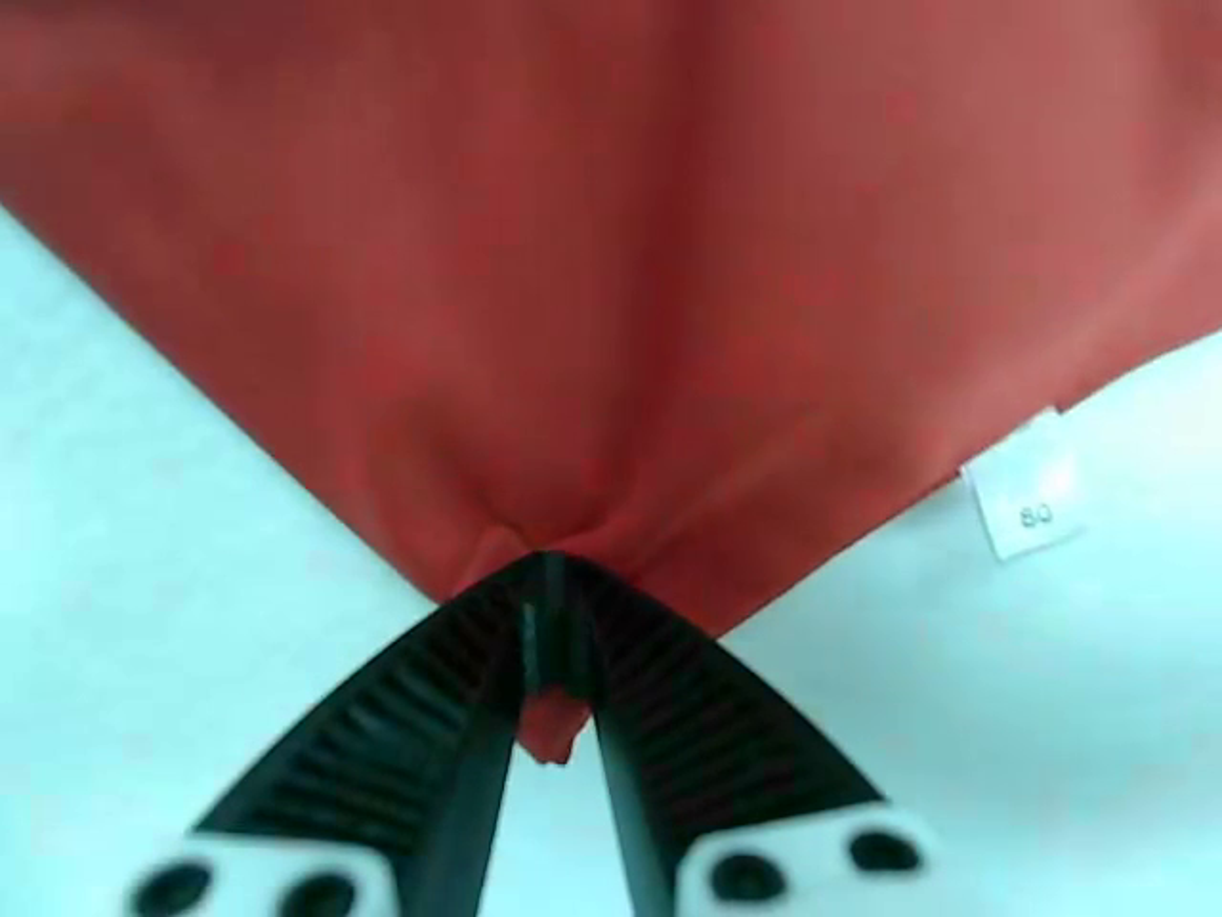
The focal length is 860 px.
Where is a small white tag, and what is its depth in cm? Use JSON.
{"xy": [1024, 482], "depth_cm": 13.9}
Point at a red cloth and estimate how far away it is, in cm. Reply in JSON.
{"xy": [659, 287], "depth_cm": 12.6}
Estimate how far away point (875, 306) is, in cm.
12.3
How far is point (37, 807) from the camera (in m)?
0.163
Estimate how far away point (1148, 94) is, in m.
0.117
